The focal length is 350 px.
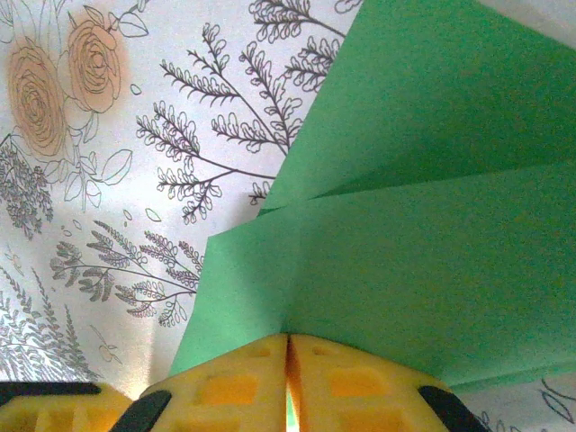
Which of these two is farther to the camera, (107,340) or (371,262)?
(107,340)

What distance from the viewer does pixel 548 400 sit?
2.47 inches

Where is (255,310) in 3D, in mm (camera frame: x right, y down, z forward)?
(-10, 26, 96)

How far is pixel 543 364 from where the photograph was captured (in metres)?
0.061

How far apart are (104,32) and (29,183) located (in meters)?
0.085

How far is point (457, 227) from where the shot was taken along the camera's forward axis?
2.50 inches

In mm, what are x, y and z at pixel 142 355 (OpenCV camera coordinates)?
(-57, 54, 134)

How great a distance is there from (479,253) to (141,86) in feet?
0.306

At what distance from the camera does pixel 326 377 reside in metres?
0.067

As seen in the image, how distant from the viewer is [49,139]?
0.427 ft

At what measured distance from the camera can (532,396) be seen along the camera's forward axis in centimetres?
6.4

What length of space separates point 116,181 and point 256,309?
0.207 feet

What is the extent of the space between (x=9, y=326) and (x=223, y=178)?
8.12 inches

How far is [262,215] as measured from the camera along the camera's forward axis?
0.086 meters

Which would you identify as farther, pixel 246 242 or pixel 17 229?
pixel 17 229

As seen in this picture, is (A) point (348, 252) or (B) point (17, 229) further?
(B) point (17, 229)

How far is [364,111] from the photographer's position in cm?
6.8
